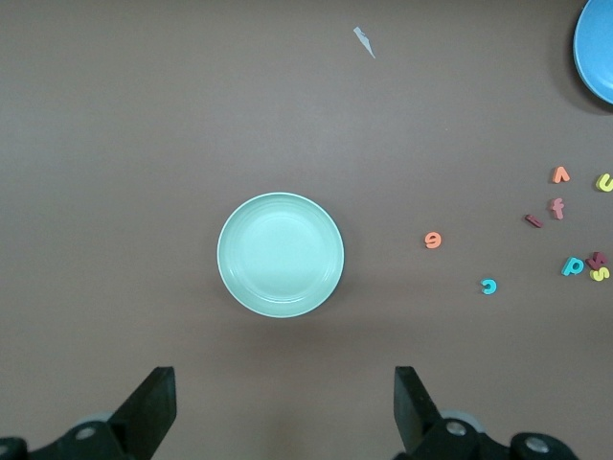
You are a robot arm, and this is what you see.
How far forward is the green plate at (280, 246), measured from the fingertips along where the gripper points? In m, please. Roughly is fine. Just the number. 0.43
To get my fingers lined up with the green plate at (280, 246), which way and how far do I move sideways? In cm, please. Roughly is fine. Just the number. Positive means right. -4
